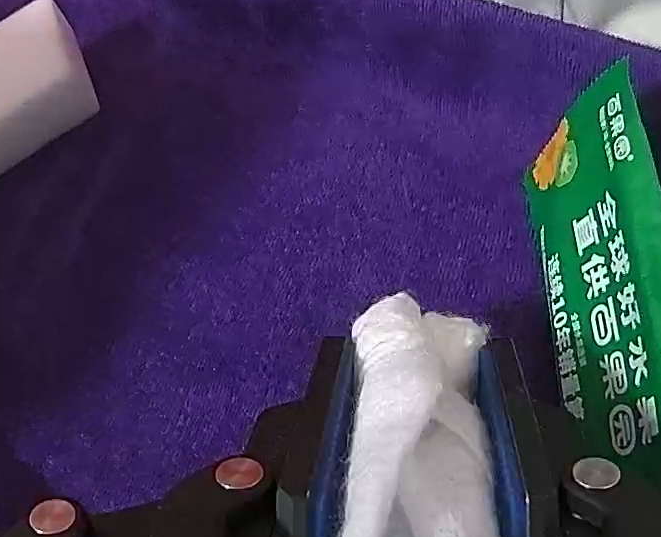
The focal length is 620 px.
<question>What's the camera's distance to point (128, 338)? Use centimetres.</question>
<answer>The camera is 18 centimetres from point (128, 338).</answer>
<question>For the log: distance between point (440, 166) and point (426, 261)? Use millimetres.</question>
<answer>I'd say 32 millimetres.</answer>
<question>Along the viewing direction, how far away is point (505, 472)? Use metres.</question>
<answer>0.08 metres or so.</answer>
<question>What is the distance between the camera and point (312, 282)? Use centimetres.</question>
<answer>Somewhere near 18 centimetres.</answer>
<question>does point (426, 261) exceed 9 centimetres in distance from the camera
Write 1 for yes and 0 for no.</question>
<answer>1</answer>
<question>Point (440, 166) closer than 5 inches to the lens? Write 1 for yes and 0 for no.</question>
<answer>0</answer>
